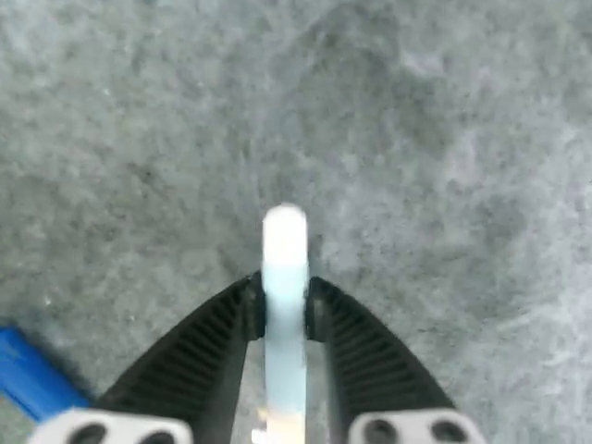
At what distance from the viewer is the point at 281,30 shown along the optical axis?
0.109 m

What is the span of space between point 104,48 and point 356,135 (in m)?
0.070

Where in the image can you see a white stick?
(285,243)

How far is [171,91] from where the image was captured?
0.111m

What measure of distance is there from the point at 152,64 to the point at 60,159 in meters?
0.036

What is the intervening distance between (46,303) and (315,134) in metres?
0.093

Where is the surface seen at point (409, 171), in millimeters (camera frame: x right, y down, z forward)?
(31, -15, 123)

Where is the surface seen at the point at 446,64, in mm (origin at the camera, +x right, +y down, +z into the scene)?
(39, -44, 116)

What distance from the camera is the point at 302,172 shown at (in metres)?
0.119

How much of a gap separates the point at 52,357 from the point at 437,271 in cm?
12.2

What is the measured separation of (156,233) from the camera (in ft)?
0.396

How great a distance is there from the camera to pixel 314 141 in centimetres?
11.7

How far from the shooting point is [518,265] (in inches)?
5.29

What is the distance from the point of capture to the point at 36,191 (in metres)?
0.114

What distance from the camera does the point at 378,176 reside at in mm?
122
